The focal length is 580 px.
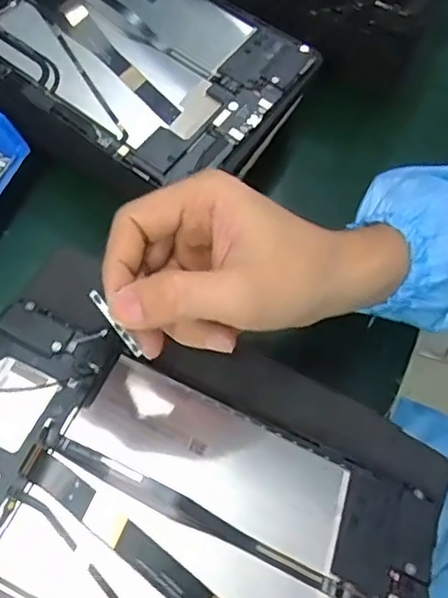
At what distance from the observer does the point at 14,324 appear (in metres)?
0.306

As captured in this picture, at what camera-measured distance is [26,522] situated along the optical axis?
257mm

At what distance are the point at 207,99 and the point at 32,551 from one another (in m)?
0.259

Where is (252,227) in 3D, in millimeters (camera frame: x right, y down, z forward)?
(13, -33, 268)

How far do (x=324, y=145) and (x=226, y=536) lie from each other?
334 millimetres

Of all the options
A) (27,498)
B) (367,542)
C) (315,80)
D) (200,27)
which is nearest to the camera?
(27,498)

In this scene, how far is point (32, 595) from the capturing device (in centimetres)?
24.2

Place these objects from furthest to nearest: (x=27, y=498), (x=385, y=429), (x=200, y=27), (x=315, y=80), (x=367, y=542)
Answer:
(x=315, y=80), (x=200, y=27), (x=385, y=429), (x=367, y=542), (x=27, y=498)

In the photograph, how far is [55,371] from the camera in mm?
300

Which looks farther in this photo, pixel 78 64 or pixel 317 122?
pixel 317 122

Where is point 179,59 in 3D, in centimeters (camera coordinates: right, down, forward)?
(-2.8, -15.5, 36.3)

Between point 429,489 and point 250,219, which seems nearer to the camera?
point 250,219

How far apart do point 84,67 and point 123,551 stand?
0.273 metres

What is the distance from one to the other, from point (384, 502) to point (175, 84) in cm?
25.8

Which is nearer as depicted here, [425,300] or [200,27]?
[425,300]

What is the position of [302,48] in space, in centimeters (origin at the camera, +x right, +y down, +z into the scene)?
(5.1, -16.4, 37.4)

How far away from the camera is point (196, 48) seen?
0.364m

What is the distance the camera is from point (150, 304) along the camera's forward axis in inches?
9.91

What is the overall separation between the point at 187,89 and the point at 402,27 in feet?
0.541

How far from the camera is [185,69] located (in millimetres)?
362

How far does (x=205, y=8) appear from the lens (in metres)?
0.377

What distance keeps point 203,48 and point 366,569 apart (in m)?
0.303

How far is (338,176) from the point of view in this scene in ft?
1.684
